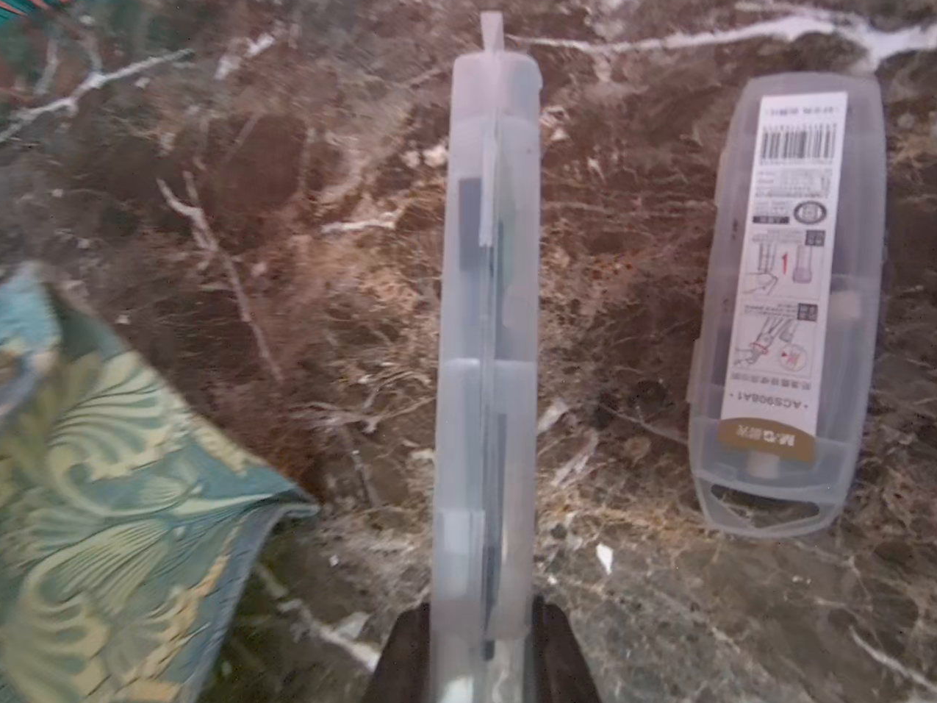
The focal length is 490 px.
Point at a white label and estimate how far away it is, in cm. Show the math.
Position in the image: (790, 223)
Edge pixels: (765, 451), (801, 95)
Size in pixels = √((801 − 765)² + (451 − 95)²) = 358 px
Actual size ≈ 10.9 cm
Depth = focal length × actual size / size in pixels = 490 × 10.9 / 358 = 14.9 cm
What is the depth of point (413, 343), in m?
0.214
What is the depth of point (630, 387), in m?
0.178
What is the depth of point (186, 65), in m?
0.326
